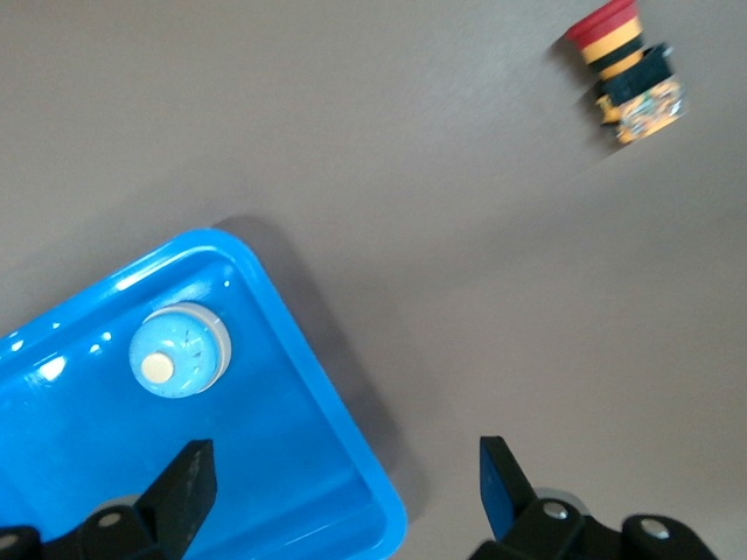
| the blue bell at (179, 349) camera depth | 28.2 cm |
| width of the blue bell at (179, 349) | 6.2 cm |
